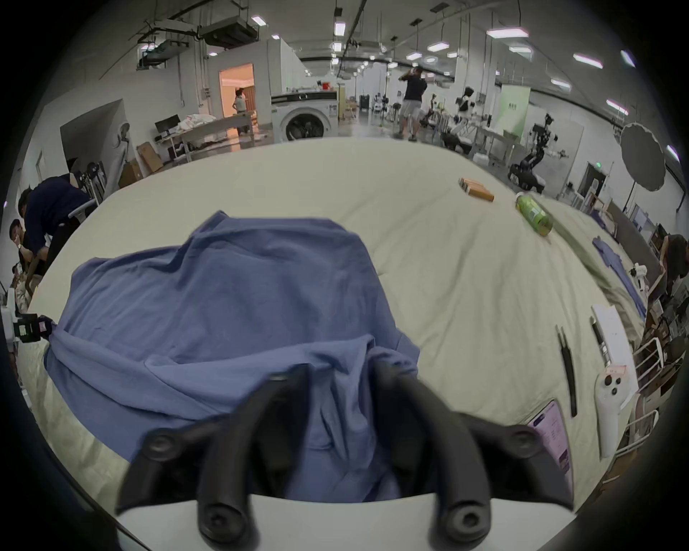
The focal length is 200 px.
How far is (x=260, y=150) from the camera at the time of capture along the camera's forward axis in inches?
25.38

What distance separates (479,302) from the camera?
0.642ft

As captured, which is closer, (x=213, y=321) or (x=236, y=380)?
(x=236, y=380)

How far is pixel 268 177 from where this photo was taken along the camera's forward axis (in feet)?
1.377

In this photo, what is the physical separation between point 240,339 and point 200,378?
66mm

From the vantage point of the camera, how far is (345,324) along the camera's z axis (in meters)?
0.164

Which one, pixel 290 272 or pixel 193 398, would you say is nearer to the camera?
pixel 193 398

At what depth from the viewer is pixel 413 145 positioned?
720 mm

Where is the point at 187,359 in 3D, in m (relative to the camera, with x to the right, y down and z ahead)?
(-0.147, 0.078, 0.143)

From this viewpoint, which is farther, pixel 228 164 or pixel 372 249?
pixel 228 164

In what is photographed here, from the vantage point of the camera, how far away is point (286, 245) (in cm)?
20.0

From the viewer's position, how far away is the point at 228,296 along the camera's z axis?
0.175 metres

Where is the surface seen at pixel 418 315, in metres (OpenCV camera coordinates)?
(0.071, 0.038, 0.187)

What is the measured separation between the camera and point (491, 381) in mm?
138

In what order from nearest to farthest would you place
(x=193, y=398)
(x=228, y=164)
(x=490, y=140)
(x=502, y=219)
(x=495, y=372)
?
(x=193, y=398)
(x=495, y=372)
(x=502, y=219)
(x=228, y=164)
(x=490, y=140)

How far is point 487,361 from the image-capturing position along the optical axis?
150 mm

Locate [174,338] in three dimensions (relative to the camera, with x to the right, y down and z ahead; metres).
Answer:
(-0.173, 0.064, 0.154)

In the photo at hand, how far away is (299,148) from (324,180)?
351mm

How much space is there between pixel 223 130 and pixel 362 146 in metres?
1.689

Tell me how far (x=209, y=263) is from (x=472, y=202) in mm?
489

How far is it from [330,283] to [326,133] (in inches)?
74.93

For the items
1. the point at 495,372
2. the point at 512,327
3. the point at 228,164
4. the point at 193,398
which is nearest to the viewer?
the point at 193,398

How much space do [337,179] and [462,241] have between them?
273 millimetres
